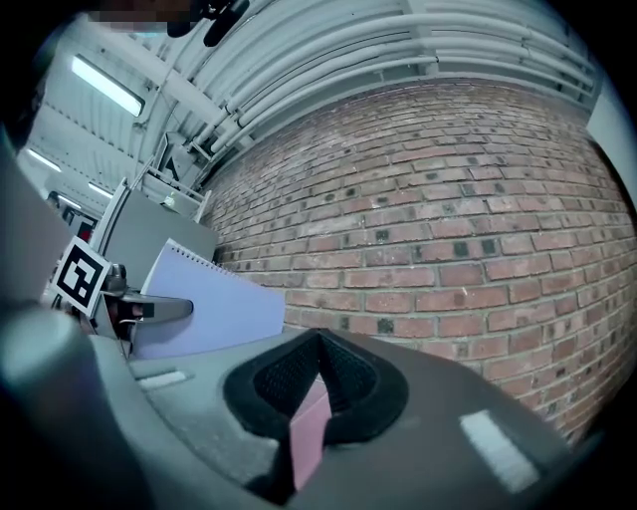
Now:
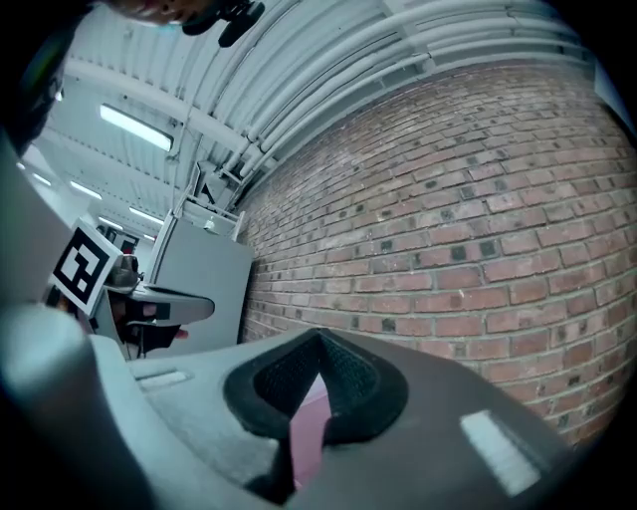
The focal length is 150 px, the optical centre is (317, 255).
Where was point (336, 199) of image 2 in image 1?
[322, 181]
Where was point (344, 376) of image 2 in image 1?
on the gripper
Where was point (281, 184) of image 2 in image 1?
[256, 163]
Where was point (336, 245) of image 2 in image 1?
[321, 232]
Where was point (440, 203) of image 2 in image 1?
[441, 196]
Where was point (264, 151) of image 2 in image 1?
[241, 126]
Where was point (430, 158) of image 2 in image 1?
[430, 151]
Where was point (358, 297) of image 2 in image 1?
[348, 293]
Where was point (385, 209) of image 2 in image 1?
[381, 196]
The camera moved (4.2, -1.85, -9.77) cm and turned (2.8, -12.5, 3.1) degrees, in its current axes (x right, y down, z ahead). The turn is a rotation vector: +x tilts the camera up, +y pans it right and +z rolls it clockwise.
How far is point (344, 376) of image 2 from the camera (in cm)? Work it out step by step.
In image 1: it moves with the camera, so can't triangulate
Estimated depth: about 7.3 cm
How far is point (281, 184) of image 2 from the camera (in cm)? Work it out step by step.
In image 1: (256, 163)
Lens distortion: too large to triangulate
Estimated depth: about 120.0 cm
